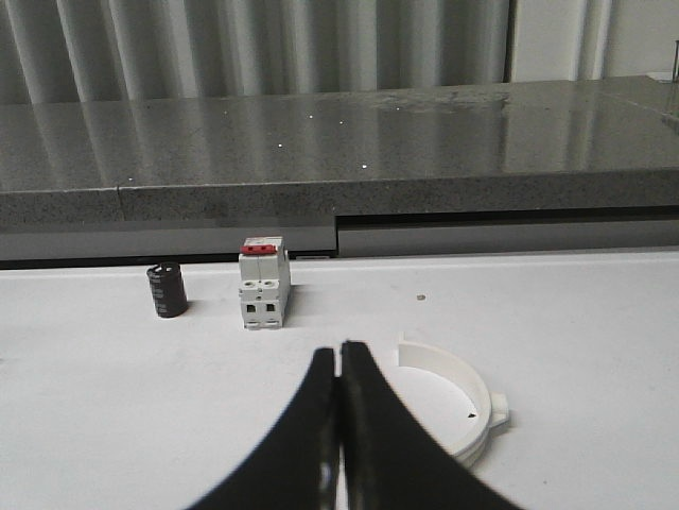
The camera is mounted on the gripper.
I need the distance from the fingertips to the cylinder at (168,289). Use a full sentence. The straight-line distance between the gripper tips and the cylinder at (168,289) is 40.6 centimetres.
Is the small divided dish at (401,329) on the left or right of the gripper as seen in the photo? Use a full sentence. I can't answer that: there isn't a small divided dish in the photo.
